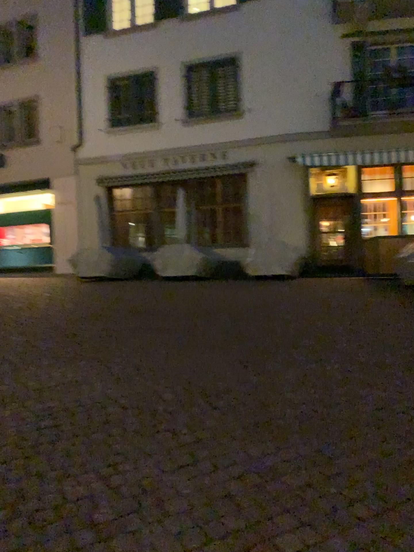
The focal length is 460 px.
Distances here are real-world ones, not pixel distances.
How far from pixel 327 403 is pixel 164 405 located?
1128 millimetres

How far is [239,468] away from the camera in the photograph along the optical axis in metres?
2.35

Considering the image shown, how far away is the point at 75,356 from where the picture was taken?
4570 millimetres

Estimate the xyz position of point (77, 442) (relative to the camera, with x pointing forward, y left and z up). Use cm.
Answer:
(268, 75, -101)

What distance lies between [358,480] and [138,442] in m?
1.21

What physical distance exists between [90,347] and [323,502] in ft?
10.9

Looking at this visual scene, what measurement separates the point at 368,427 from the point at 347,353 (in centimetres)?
161

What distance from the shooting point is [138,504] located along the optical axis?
2064 mm

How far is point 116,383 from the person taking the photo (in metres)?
3.69

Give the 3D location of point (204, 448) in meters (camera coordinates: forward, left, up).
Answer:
(2.56, 0.01, -1.00)

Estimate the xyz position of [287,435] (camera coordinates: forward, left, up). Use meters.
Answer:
(2.68, -0.47, -0.97)

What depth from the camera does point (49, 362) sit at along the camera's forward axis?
438 centimetres

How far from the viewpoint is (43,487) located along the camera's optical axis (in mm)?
2234

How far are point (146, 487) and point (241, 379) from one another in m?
1.61

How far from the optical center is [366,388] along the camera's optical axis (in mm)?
3404

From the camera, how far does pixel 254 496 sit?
210cm

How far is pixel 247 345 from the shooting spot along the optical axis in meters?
4.73
